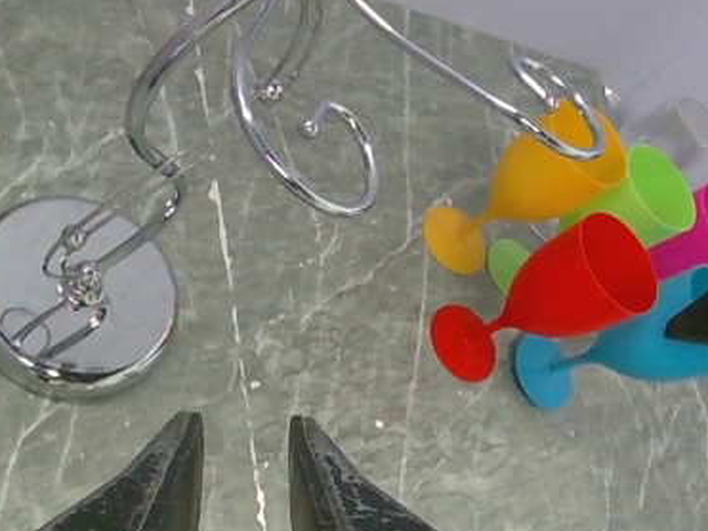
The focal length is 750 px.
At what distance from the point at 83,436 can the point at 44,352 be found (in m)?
0.060

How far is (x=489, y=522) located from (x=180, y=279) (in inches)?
12.60

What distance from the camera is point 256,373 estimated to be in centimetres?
55.2

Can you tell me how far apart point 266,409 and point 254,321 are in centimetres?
7.1

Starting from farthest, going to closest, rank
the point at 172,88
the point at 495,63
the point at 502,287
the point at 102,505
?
the point at 495,63 > the point at 502,287 > the point at 172,88 > the point at 102,505

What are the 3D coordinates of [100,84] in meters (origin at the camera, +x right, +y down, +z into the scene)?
(-0.204, -0.145, 0.591)

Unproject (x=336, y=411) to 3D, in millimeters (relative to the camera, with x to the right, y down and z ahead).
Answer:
(-14, 114, 578)

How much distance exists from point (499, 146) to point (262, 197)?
0.335m

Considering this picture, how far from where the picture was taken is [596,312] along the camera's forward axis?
0.560m

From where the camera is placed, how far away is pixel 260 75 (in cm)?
70.0

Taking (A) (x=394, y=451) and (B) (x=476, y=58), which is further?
(B) (x=476, y=58)

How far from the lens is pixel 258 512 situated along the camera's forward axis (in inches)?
19.73

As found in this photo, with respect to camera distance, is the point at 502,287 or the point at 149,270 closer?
the point at 149,270

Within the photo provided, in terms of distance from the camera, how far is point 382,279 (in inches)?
26.38

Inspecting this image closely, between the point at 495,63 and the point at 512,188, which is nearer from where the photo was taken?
the point at 512,188

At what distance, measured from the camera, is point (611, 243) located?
2.010 feet

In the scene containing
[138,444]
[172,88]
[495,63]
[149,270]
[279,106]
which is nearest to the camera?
[138,444]

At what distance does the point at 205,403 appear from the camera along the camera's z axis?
1.693ft

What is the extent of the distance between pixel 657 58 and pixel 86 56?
0.754 metres

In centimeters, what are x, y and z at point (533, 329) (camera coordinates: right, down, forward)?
(13.9, 5.2, 61.1)

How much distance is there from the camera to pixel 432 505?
0.589 metres

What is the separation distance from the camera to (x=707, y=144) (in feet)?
2.353

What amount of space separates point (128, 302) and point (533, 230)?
1.575 feet
